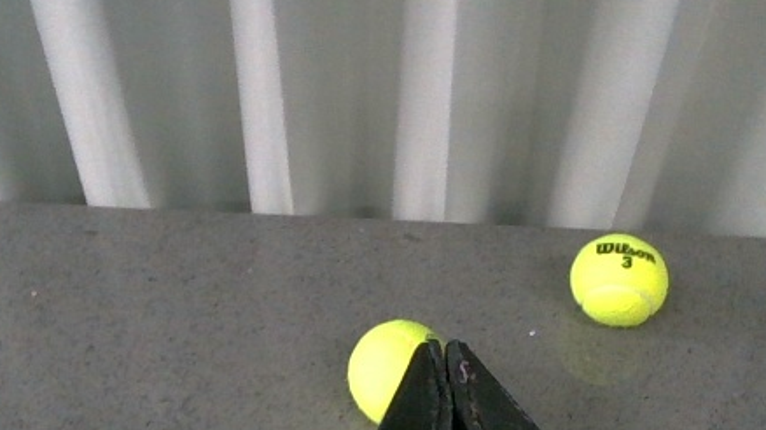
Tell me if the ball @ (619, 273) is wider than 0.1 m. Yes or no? no
